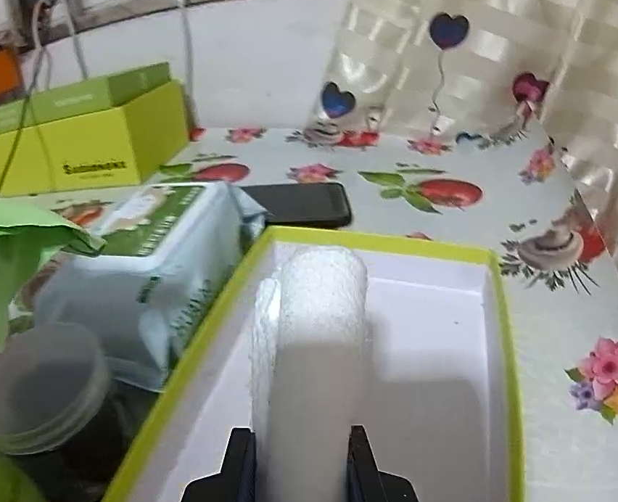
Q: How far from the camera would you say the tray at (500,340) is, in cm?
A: 21.4 cm.
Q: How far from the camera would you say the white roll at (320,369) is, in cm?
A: 11.3 cm.
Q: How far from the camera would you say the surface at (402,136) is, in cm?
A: 55.5 cm.
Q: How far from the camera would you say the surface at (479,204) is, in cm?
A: 40.1 cm.
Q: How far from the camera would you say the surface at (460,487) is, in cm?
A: 16.9 cm.
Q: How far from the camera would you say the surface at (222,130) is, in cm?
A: 61.9 cm.
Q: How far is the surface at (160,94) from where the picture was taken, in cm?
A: Approximately 51.6 cm.
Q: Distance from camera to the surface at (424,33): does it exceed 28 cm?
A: yep
